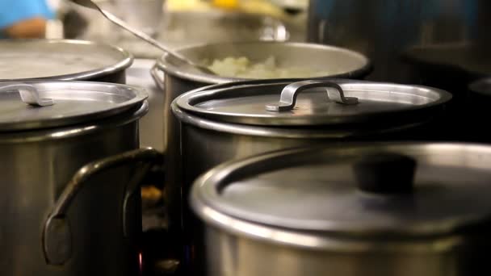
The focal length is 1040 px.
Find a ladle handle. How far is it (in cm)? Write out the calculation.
Position in the image: (140, 34)
Opposite edges: (96, 6), (189, 61)
Apparent size = √((189 - 96)² + (61 - 6)²) = 108 px
True size ≈ 18.7 cm
Depth = focal length · true size / apparent size = 1040 · 18.7 / 108 = 180.1 cm
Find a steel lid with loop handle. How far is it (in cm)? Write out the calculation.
Position in the image: (311, 102)
Opposite edges: (175, 102), (449, 99)
Apparent size = √((449 - 175)² + (102 - 99)²) = 274 px
True size ≈ 35.9 cm
Depth = focal length · true size / apparent size = 1040 · 35.9 / 274 = 136.3 cm
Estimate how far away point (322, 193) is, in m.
1.063
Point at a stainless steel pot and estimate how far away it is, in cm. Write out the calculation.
Position in the image: (253, 52)
Opposite edges: (165, 98), (365, 57)
Apparent size = √((365 - 165)² + (98 - 57)²) = 204 px
True size ≈ 36.0 cm
Depth = focal length · true size / apparent size = 1040 · 36.0 / 204 = 183.5 cm
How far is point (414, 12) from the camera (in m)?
1.734
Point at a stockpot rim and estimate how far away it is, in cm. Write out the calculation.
Position in the image: (291, 129)
Opposite edges: (173, 112), (442, 107)
Apparent size = √((442 - 173)² + (112 - 107)²) = 269 px
True size ≈ 32.1 cm
Depth = focal length · true size / apparent size = 1040 · 32.1 / 269 = 124.1 cm
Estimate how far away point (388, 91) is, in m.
1.417
